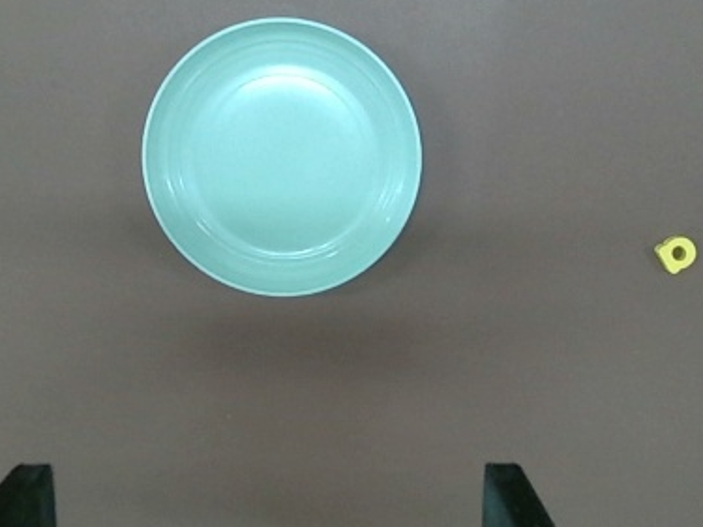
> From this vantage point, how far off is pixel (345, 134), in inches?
I'd say 20.6 inches.
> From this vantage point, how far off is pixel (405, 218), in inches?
I'd say 20.4 inches.
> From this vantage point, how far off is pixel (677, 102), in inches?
I'd say 20.9 inches.
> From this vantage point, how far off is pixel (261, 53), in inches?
I'd say 19.8 inches.
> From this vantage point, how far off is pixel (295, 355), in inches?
I'd say 22.4 inches.
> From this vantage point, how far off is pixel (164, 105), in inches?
I'd say 19.5 inches.
